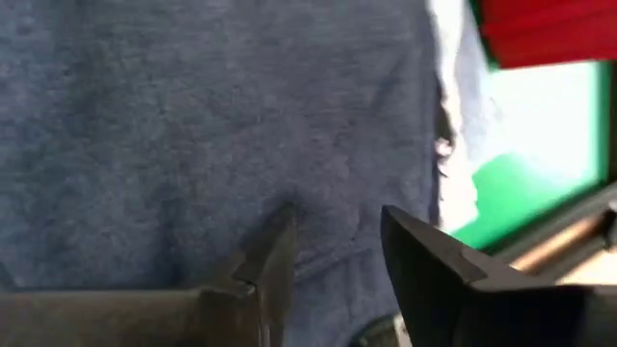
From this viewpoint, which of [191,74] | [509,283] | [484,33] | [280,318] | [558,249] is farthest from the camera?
[558,249]

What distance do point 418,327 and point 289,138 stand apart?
89mm

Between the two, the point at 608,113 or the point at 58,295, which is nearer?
the point at 58,295

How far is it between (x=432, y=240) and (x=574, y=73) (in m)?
0.333

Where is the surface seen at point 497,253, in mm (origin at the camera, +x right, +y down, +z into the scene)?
(172, 72, 280)

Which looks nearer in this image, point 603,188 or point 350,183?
point 350,183

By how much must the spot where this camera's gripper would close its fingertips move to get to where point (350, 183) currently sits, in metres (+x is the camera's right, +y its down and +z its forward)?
(0.010, -0.014, 0.041)

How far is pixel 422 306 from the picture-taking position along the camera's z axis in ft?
0.249

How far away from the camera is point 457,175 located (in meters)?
0.193

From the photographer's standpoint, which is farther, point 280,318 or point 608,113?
point 608,113

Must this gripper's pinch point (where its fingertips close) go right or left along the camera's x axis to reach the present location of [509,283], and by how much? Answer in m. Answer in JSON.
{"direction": "right", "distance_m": 0.028}

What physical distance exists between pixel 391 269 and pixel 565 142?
0.320 m

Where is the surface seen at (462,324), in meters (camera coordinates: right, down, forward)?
(0.030, 0.029, 0.060)

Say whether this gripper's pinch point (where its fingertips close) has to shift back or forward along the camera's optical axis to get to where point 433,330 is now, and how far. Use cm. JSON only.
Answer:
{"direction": "back", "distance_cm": 3.7}

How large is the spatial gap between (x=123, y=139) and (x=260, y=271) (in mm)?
82

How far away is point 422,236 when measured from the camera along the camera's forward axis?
0.267 feet

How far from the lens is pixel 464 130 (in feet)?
0.650

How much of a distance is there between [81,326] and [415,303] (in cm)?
7.1

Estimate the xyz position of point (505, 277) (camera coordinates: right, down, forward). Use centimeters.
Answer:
(4.0, 2.1, 6.2)

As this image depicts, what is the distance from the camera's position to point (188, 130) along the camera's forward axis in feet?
0.401

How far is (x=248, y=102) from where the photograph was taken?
0.427 ft

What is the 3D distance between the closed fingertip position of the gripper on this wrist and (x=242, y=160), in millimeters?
50

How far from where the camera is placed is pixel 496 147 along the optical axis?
0.212 meters

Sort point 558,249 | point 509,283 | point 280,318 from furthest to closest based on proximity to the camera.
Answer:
point 558,249 > point 280,318 > point 509,283

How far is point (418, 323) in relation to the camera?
79 mm

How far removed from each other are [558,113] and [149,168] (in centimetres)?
35.5

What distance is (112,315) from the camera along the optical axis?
0.112 ft
